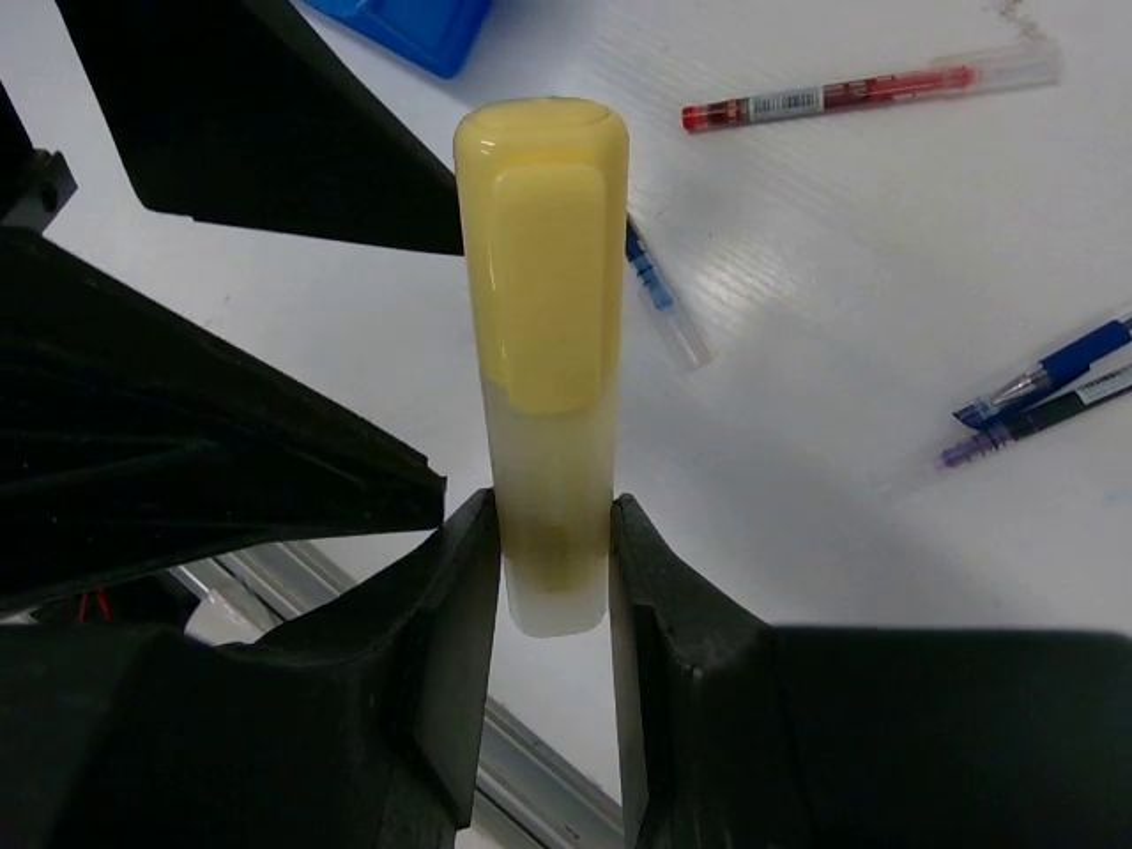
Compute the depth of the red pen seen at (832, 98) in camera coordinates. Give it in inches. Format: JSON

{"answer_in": 11.1}

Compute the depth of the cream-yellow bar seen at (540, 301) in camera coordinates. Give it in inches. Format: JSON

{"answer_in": 4.0}

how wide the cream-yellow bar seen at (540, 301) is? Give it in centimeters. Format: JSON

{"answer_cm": 2.2}

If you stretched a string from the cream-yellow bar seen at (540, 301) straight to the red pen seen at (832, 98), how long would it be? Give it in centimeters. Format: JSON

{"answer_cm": 23.9}

